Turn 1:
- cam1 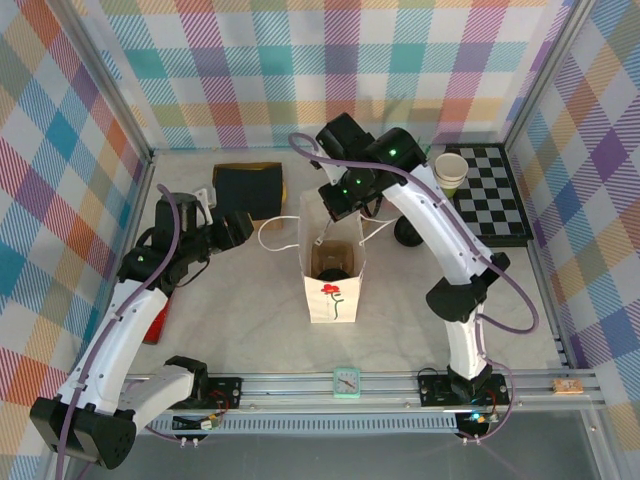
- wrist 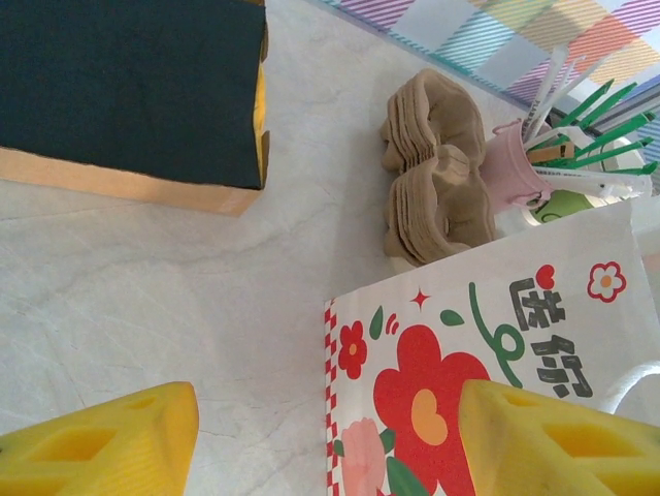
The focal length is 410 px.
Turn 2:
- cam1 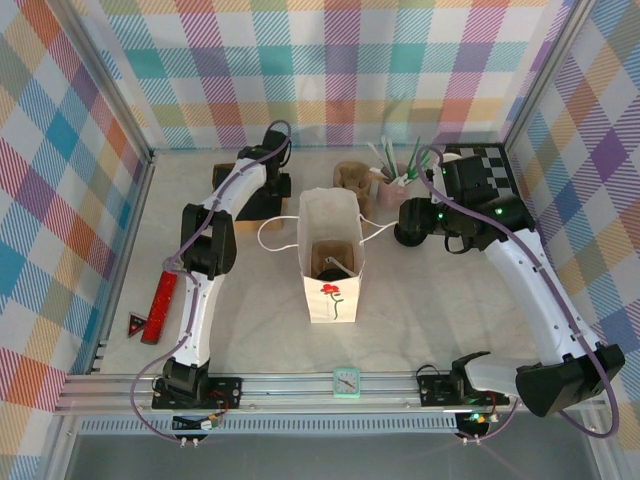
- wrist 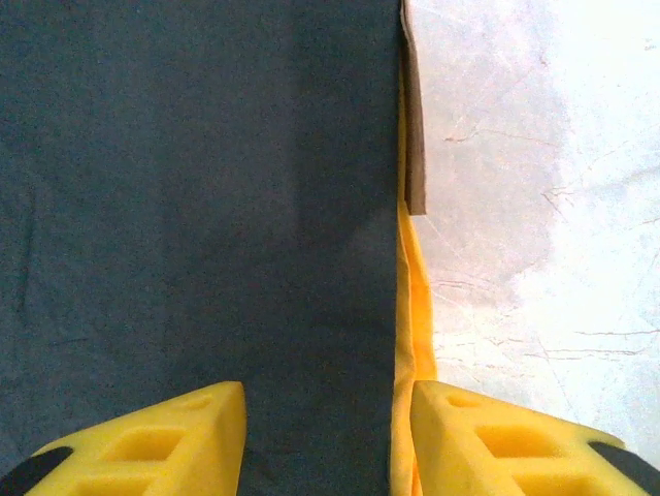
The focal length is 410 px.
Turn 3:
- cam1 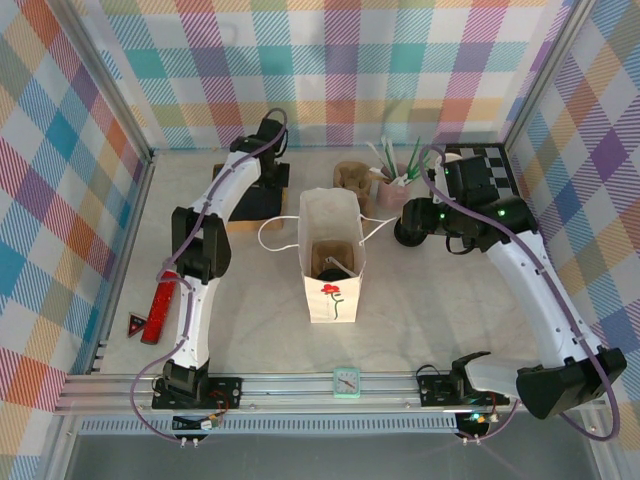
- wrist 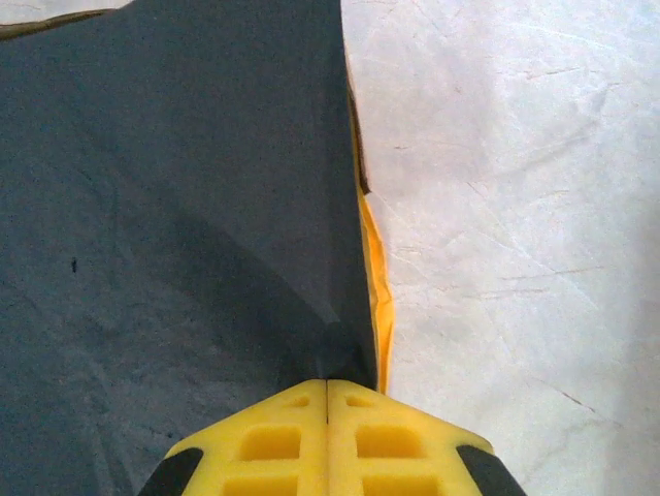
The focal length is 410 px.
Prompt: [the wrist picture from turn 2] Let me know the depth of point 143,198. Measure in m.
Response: ~0.093 m

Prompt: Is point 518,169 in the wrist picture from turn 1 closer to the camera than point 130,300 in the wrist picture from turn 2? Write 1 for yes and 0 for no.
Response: 0

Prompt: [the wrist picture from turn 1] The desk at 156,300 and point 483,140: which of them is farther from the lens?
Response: point 483,140

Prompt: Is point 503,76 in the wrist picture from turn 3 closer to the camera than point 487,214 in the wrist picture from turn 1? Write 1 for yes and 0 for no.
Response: 1

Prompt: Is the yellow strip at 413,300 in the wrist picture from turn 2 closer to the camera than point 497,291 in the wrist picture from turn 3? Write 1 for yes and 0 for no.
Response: 1

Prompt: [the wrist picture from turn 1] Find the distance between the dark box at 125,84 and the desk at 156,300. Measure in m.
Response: ~0.165 m

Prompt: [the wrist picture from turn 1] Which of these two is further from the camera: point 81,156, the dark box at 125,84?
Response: the dark box at 125,84

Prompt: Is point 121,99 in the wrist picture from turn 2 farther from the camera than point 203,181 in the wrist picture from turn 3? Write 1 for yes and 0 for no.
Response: 0

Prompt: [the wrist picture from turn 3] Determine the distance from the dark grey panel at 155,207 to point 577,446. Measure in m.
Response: ~0.220 m

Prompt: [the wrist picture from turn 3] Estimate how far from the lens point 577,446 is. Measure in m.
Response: ~0.184 m

